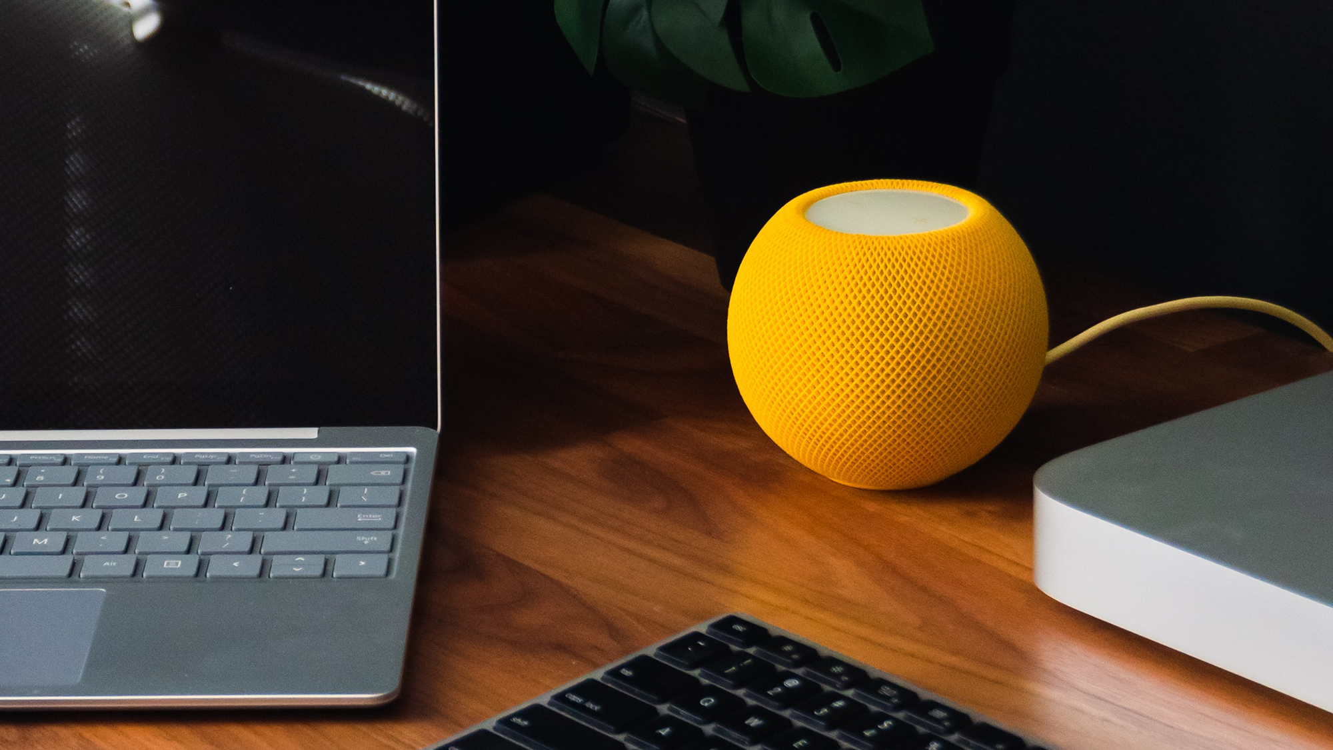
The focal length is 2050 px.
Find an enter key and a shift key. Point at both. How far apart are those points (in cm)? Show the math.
Enter key: pixel (344, 519), depth ~ 62.1 cm
Shift key: pixel (326, 542), depth ~ 61.0 cm
Offset in the image plane ~ 0.7 cm
Depth offset = 62.1 - 61.0 = 1.1 cm
Distance = sqrt(offset in the image plane**2 + depth offset**2) = sqrt(0.7**2 + 1.1**2) = 1.3 cm
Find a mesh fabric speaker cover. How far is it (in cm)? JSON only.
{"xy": [888, 341], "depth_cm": 63.5}
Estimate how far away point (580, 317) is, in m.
0.819
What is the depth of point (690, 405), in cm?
74.1
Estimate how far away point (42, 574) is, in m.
0.596
